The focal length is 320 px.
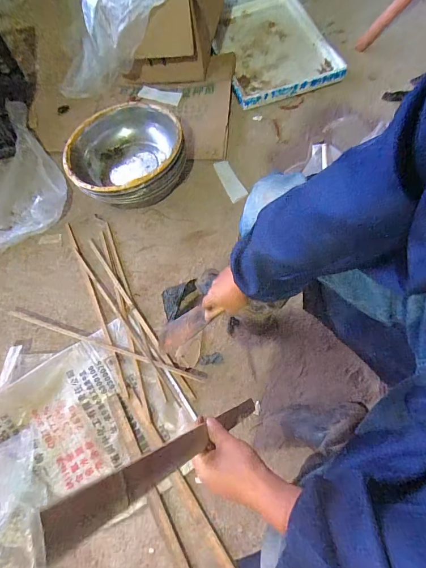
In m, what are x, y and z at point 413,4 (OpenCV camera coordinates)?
(0.855, -1.191, 1.386)

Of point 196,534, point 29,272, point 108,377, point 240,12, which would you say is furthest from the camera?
point 240,12

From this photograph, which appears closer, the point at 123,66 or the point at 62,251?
the point at 62,251

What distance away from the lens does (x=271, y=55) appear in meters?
1.39

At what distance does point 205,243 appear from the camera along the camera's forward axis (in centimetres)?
105.7

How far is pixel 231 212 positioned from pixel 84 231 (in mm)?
500

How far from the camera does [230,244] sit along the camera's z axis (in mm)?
1053

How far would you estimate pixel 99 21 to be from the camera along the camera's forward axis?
107.3 centimetres

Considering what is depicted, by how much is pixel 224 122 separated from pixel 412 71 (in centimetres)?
92.6

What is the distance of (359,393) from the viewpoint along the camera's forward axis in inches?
33.80

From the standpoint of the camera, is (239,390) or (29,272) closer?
(239,390)

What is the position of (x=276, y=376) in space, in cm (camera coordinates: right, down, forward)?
(17.4, 25.3, 88.7)

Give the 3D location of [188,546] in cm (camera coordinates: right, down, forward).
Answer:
(-5.5, 59.7, 74.0)

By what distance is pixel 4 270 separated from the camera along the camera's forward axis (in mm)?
1027

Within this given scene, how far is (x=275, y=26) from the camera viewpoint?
144.9 cm

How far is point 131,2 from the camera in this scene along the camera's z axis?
3.354 ft

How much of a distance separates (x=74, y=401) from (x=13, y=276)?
0.46 m

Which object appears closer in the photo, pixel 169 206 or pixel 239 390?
pixel 239 390

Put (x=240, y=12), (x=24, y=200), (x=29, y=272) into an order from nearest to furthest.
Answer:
1. (x=29, y=272)
2. (x=24, y=200)
3. (x=240, y=12)

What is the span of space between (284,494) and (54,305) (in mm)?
855

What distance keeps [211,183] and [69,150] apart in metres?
0.47

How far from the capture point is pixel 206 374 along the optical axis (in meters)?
0.88

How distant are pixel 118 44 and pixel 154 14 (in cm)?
16.0
